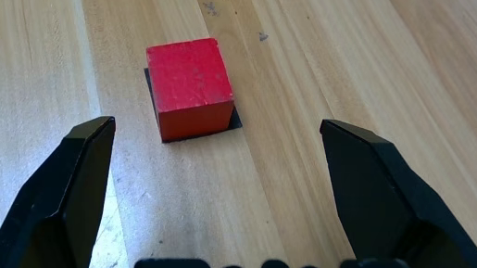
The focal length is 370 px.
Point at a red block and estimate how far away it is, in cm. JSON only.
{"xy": [191, 89], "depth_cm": 18.4}
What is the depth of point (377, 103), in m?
0.23
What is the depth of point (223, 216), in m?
0.20
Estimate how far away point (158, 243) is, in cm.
18.8
